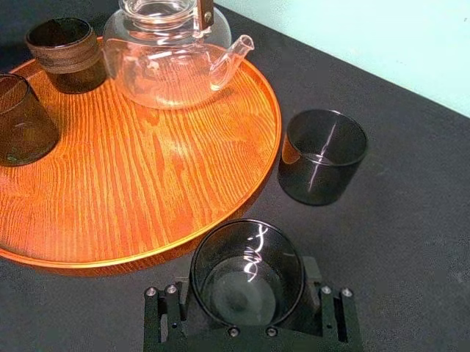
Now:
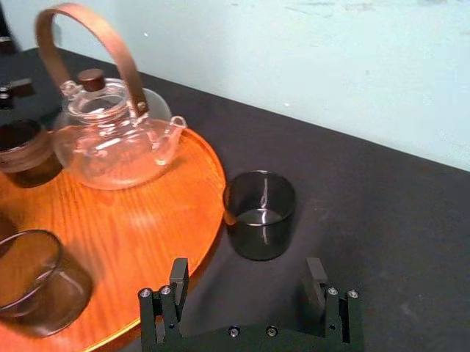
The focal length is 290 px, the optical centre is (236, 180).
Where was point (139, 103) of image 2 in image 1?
[206, 13]
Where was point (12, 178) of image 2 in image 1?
[55, 80]
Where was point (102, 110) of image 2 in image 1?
[161, 15]
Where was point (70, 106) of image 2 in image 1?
[126, 4]
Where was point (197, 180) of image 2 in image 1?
[248, 113]
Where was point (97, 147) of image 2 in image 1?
[149, 57]
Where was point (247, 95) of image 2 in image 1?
[308, 34]
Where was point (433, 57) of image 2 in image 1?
out of view
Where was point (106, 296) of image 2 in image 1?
[148, 213]
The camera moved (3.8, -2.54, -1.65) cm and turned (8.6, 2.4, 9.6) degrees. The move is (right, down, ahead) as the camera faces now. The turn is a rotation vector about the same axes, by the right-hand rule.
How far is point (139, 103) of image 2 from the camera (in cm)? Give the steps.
In image 1: (206, 13)
Lens distortion: small
With the camera's turn undone = (206, 13) rotated by (-8.6, -2.4, -9.6) degrees = (174, 73)
Disparity in x = 174 − 139 = 35 px
Pixels from centre = 174 − 236 = -62 px
Depth = (focal length × move right − pixels from centre × move ahead) / disparity = (290 × 3.8 − (-62) × (-1.65)) / 35 = (1102 − 102.3) / 35 = 999.7 / 35 = 28.6 cm
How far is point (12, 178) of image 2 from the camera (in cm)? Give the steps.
In image 1: (55, 80)
Lens distortion: small
With the camera's turn undone = (55, 80) rotated by (-8.6, -2.4, -9.6) degrees = (33, 156)
Disparity in y = 156 − 178 = -22 px
Pixels from centre = 156 − 180 = -24 px
Depth = (focal length × move down − pixels from centre × move ahead) / disparity = (290 × (-2.54) − (-24) × (-1.65)) / (-22) = (-736.6 − 39.6) / (-22) = -776.2 / (-22) = 35.3 cm
